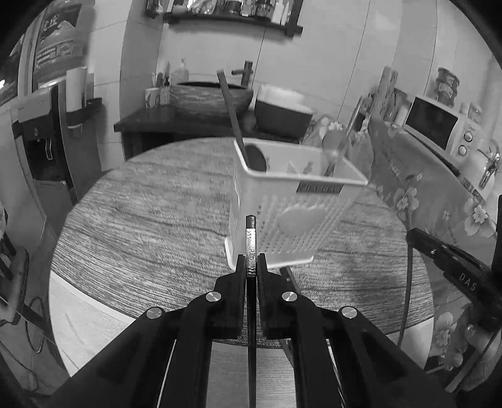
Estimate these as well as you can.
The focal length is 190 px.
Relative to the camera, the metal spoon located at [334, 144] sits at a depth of 21 cm.
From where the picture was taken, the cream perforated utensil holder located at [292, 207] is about 18 cm away.
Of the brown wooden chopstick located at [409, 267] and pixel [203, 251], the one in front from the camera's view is the brown wooden chopstick located at [409, 267].
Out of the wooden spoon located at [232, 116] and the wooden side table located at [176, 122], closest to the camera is the wooden spoon.
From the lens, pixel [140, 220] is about 28 cm away.
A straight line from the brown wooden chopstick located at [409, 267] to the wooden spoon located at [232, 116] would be 24 cm long.
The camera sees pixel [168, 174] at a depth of 38 cm.
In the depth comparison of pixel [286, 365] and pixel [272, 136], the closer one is pixel [286, 365].
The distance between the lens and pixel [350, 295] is 24 cm.
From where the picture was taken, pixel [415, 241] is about 15 cm away.
